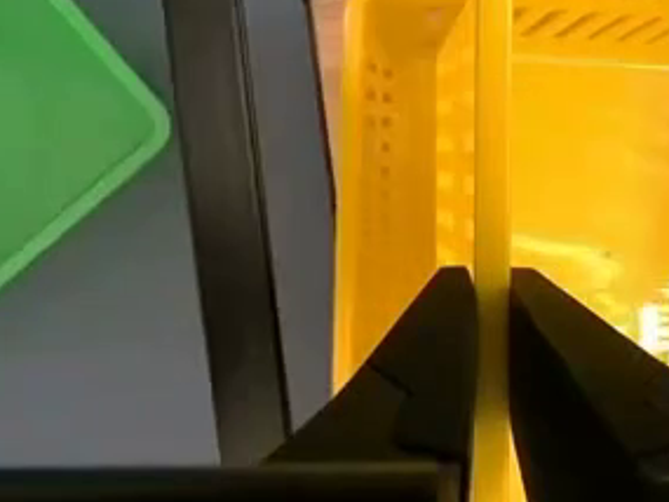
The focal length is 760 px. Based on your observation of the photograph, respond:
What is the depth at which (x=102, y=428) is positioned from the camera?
30.7 centimetres

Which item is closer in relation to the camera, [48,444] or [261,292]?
[261,292]

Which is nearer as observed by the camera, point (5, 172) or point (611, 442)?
point (611, 442)

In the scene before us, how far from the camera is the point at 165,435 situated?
0.999ft

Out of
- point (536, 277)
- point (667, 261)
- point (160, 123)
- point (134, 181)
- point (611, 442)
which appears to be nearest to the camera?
point (611, 442)

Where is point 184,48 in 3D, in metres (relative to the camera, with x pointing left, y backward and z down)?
(0.020, -0.107, -0.028)

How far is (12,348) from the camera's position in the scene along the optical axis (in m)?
0.305

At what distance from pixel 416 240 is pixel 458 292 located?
0.085m

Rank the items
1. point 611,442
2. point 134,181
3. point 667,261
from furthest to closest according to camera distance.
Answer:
1. point 134,181
2. point 667,261
3. point 611,442

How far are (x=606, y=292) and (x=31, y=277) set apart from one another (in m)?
0.217

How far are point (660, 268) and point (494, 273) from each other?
8.9cm

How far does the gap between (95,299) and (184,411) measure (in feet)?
0.176

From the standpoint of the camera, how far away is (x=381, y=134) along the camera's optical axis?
17.5 centimetres

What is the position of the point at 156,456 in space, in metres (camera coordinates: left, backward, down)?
(0.066, -0.306, 0.077)

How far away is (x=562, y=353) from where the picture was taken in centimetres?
7.7

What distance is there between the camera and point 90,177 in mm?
292

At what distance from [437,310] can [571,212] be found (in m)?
0.087

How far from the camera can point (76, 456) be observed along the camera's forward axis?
1.014ft

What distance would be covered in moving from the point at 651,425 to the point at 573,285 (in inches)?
4.26

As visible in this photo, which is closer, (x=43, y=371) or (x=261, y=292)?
(x=261, y=292)

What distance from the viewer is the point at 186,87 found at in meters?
0.108

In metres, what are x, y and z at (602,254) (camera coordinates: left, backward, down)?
(-0.060, -0.166, 0.001)

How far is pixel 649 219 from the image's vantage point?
0.165 m
